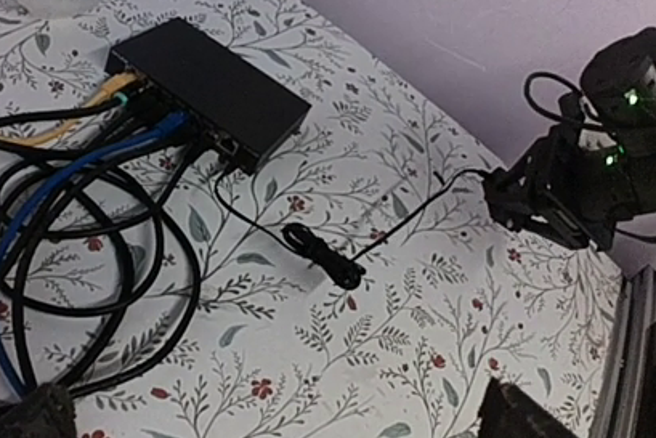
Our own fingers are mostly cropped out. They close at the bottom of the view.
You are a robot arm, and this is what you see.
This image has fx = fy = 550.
Query: How far ahead of your fingertips is the switch, counting only the way the gripper faces? No need to be exact.
Result: That'd be 36 cm.
Query: I'm aiming for the switch: left or right from here?
Result: Left, no doubt.
